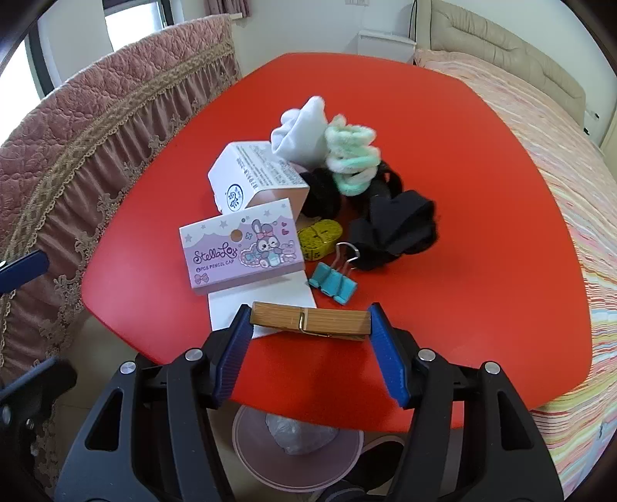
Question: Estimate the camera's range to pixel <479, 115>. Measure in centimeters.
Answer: Around 29.5 cm.

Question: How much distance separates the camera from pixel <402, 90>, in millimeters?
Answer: Around 320 mm.

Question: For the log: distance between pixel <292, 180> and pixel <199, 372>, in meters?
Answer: Around 0.112 m.

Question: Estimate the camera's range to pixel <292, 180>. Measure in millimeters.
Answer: Around 137 mm.

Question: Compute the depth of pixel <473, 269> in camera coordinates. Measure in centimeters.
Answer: Around 14.3 cm.

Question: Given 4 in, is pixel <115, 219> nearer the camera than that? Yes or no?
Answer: No.

